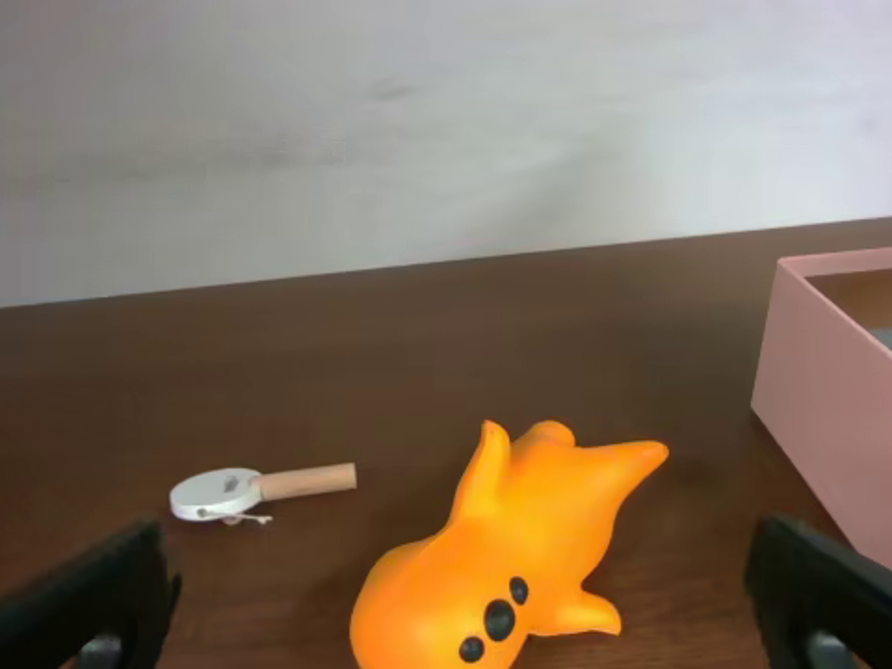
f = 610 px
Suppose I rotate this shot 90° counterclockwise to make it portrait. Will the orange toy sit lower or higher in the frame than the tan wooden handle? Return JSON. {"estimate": "higher"}
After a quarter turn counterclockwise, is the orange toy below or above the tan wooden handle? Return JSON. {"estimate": "above"}
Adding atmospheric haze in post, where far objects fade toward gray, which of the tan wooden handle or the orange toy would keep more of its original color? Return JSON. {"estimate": "the orange toy"}
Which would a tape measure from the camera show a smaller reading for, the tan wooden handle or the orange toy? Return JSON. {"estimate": "the orange toy"}
